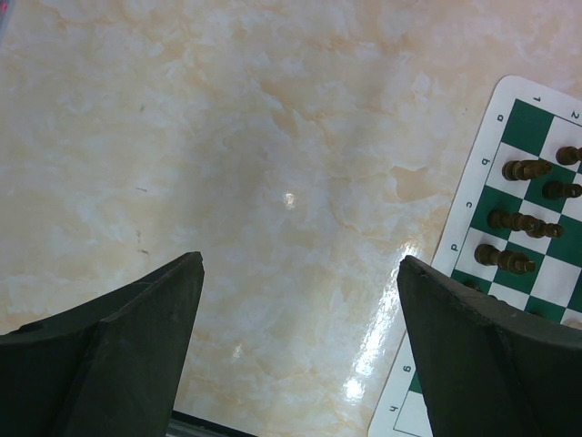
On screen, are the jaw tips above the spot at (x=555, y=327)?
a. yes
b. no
a
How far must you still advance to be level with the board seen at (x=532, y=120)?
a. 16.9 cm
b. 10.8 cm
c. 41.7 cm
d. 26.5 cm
a
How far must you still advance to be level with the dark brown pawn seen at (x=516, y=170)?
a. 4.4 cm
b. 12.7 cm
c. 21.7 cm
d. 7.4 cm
b
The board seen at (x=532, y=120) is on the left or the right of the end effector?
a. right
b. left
a
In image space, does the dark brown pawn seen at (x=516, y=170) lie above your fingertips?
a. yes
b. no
a
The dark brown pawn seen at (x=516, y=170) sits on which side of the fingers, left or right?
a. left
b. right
b
